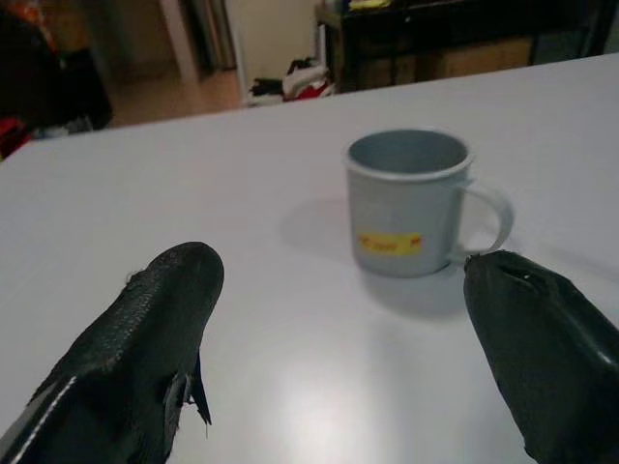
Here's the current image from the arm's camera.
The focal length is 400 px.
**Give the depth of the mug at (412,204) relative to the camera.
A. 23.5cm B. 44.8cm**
A. 23.5cm

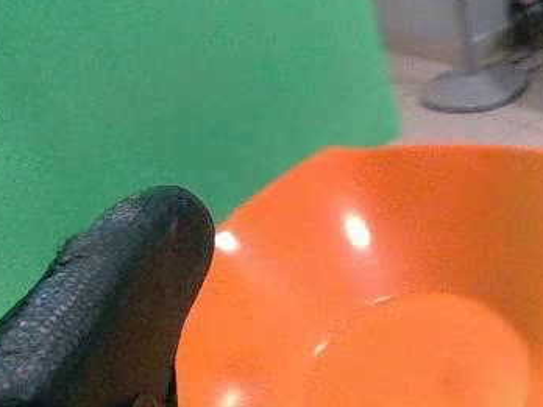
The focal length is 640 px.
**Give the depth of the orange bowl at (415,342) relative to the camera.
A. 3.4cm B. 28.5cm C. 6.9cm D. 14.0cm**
B. 28.5cm

